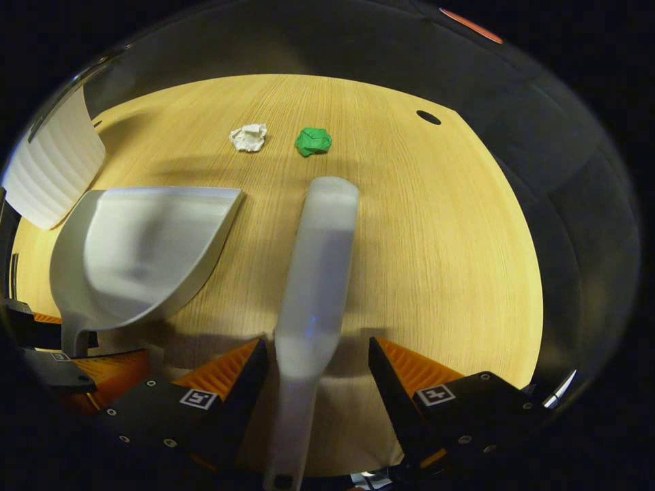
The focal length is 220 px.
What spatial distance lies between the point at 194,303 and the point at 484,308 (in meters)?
0.286

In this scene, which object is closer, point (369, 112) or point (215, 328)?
point (215, 328)

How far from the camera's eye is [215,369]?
92 mm

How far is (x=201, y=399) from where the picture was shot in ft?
0.190

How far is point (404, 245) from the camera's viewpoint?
20.1cm

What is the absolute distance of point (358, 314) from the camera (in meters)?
0.166

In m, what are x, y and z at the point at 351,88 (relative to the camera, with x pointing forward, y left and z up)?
(0.353, -0.060, 0.380)

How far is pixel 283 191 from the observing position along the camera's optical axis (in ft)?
0.672

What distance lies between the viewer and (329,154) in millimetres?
239

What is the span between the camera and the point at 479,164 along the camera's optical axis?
1.007 feet

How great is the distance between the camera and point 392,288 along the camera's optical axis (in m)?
0.180

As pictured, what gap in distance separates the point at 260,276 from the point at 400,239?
133 mm

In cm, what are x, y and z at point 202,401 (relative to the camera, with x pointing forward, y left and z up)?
(5.7, 5.1, -7.4)

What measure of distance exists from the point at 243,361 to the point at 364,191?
0.203 meters

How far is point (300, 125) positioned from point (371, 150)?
10.4 centimetres

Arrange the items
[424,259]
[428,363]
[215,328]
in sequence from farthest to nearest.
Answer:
[424,259] → [215,328] → [428,363]

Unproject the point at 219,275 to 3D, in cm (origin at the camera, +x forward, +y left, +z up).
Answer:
(16.1, 8.7, -2.8)

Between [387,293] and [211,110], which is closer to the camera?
[387,293]

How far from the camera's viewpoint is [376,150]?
0.846 ft

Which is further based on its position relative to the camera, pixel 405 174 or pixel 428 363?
pixel 405 174

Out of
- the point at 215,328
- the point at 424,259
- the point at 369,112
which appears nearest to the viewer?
the point at 215,328

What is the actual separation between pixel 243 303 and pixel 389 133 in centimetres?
32.0

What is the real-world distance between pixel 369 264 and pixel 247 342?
12.4cm
